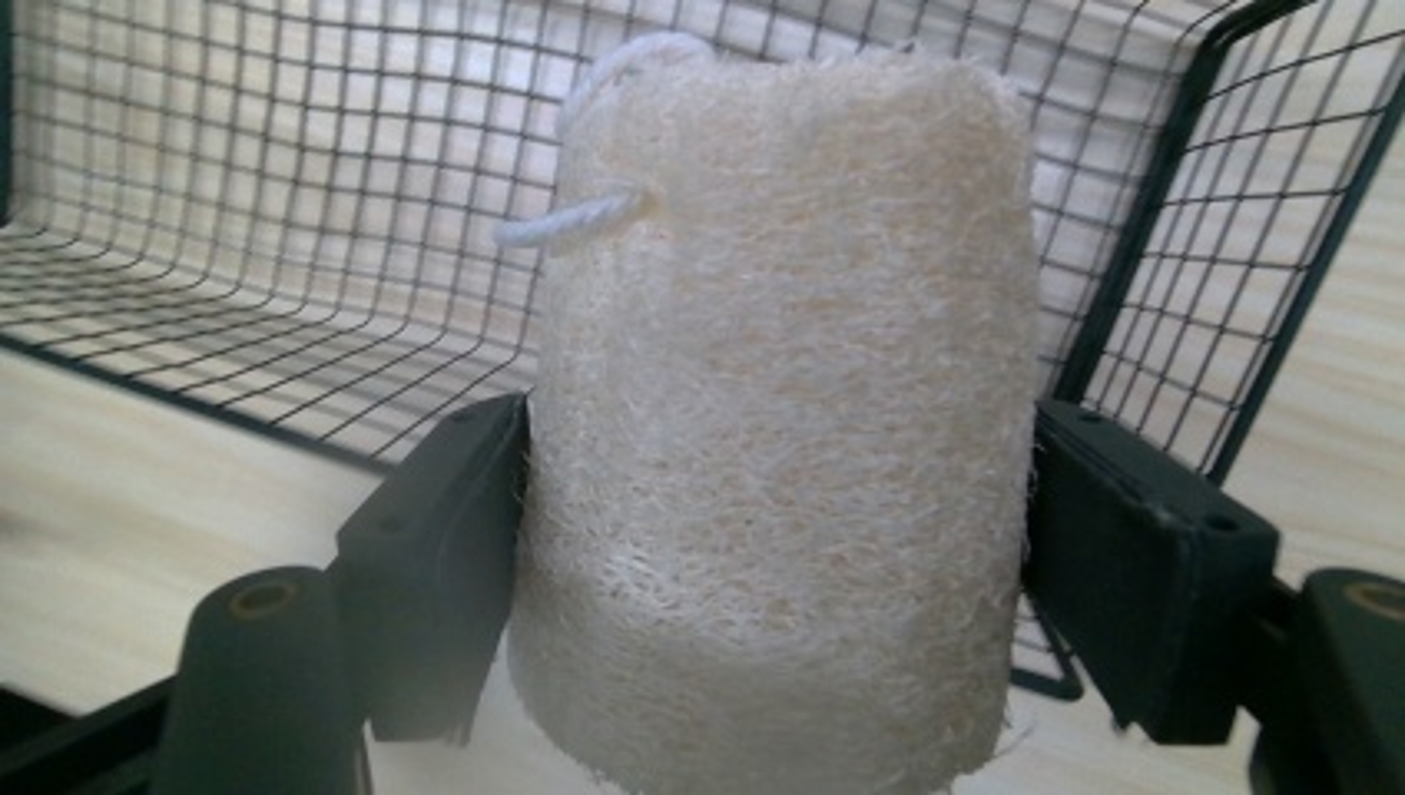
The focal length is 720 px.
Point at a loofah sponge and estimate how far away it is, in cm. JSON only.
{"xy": [783, 402], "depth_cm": 6.0}
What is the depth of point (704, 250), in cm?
6.1
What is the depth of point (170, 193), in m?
0.247
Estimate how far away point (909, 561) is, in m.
0.062
